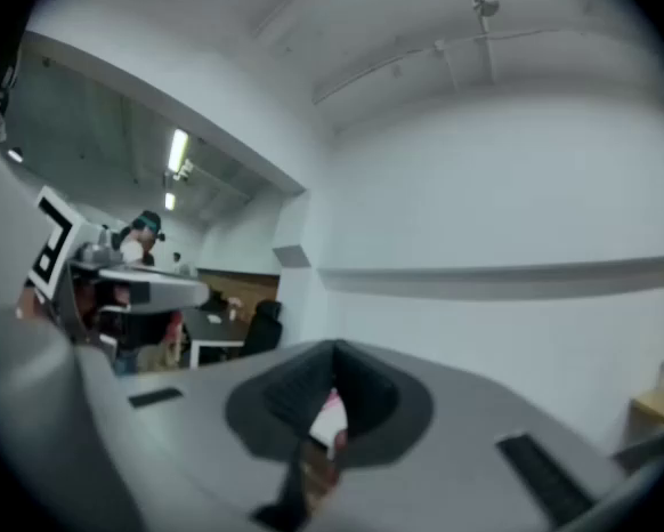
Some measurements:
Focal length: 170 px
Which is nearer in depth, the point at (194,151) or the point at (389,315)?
In the comparison between the point at (194,151) and the point at (389,315), the closer to the camera is the point at (389,315).
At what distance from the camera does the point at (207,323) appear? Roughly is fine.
The point at (207,323) is at a depth of 5 feet.
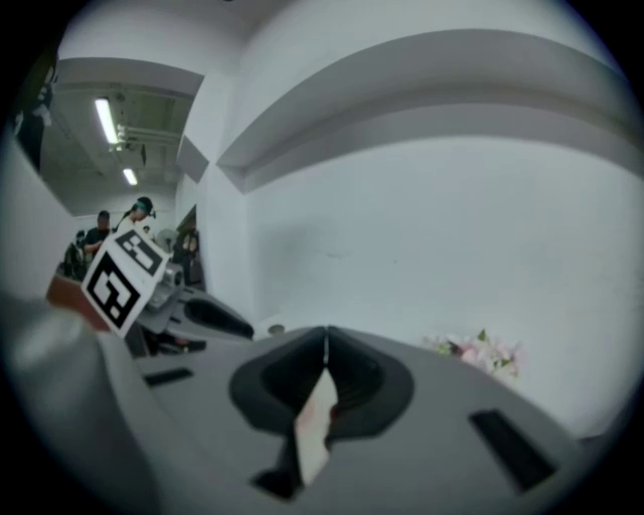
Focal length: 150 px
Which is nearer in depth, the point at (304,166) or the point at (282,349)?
In the comparison between the point at (304,166) and the point at (282,349), the closer to the camera is the point at (282,349).
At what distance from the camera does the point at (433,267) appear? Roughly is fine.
The point at (433,267) is at a depth of 1 foot.
